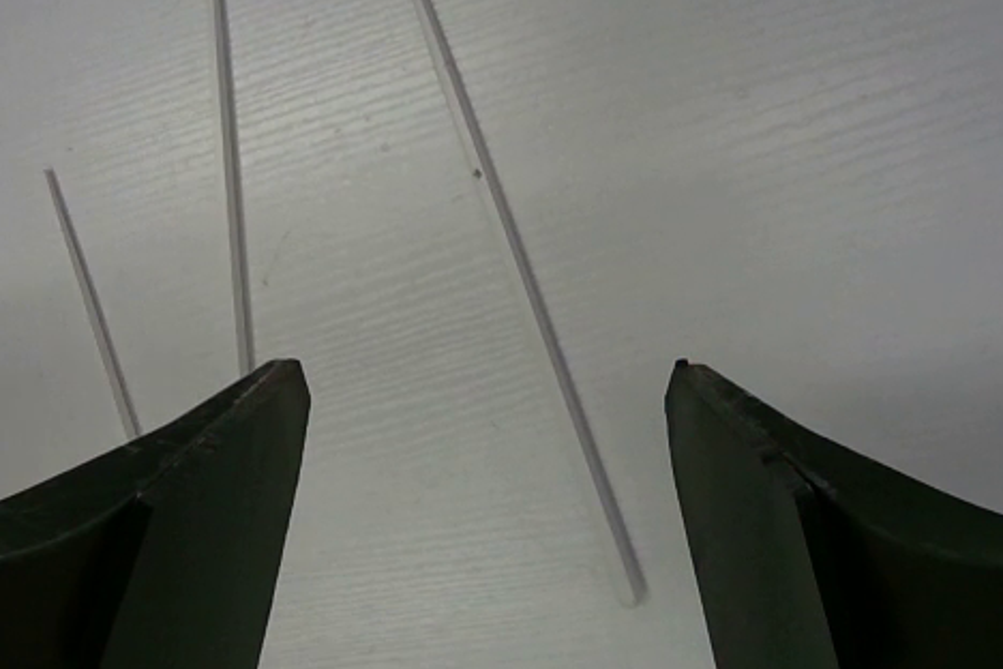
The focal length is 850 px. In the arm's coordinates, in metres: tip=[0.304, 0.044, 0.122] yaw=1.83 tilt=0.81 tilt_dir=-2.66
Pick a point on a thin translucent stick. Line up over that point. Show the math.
Thin translucent stick: pixel (624, 571)
Spot straight below the gripper: (574, 302)
Error right in the image ≈ 0.017 m
Error up in the image ≈ -0.086 m
Image right, in the arm's axes = (cos(yaw), sin(yaw)) = (cos(1.83), sin(1.83)) = (-0.256, 0.967)
Image up, in the arm's axes = (-sin(yaw), cos(yaw)) = (-0.967, -0.256)
Move = error right × image right + error up × image up = 0.017 × (-0.256, 0.967) + (-0.086) × (-0.967, -0.256) = (0.079, 0.038) m
Target = tip + move = (0.304, 0.044) + (0.079, 0.038) = (0.383, 0.082) m
Distance to move = √(0.079² + 0.038²) = 0.088 m
Lined up before the move (within 0.02 m)? 0.088 ≥ 0.02, so no
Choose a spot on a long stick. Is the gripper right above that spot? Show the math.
Long stick: pixel (56, 196)
Spot straight below the gripper: (574, 302)
Error right in the image ≈ -0.189 m
Error up in the image ≈ 0.035 m
Image right, in the arm's axes = (cos(yaw), sin(yaw)) = (cos(1.83), sin(1.83)) = (-0.256, 0.967)
Image up, in the arm's axes = (-sin(yaw), cos(yaw)) = (-0.967, -0.256)
Move = error right × image right + error up × image up = -0.189 × (-0.256, 0.967) + 0.035 × (-0.967, -0.256) = (0.015, -0.192) m
Target = tip + move = (0.304, 0.044) + (0.015, -0.192) = (0.319, -0.148) m
Distance to move = √(0.015² + (-0.192)²) = 0.193 m
Lined up (within 0.02 m)? 0.193 ≥ 0.02, so no
